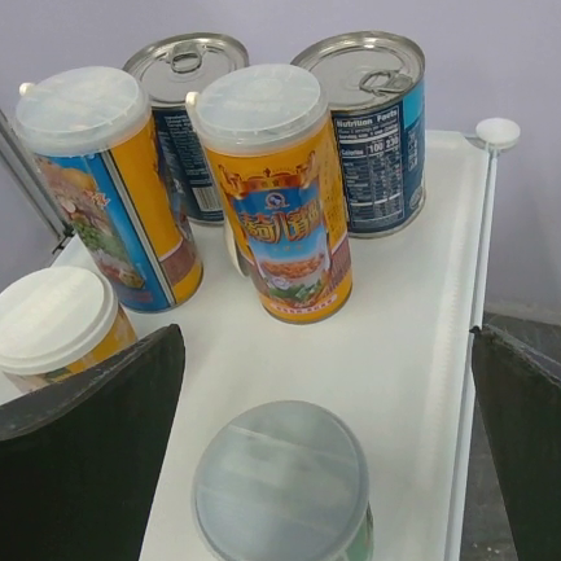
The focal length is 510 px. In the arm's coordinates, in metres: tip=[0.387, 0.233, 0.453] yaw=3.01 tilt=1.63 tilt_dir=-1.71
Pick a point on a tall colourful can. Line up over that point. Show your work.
Tall colourful can: at (86, 121)
Where the gripper would land: (341, 437)
Offset right in the image ≈ -0.115 m
Offset up in the image ≈ 0.132 m
Image right, in the arm's axes = (cos(yaw), sin(yaw)) = (cos(3.01), sin(3.01)) = (-0.991, 0.131)
Image up, in the arm's axes = (-sin(yaw), cos(yaw)) = (-0.131, -0.991)
Move = offset right · image right + offset up · image up = -0.115 · (-0.991, 0.131) + 0.132 · (-0.131, -0.991) = (0.097, -0.146) m
New position = tip + move = (0.387, 0.233) + (0.097, -0.146) = (0.484, 0.087) m
Distance to move = √(0.097² + (-0.146)²) = 0.175 m
Lined up before moving (within 0.02 m)? 0.175 ≥ 0.02, so no
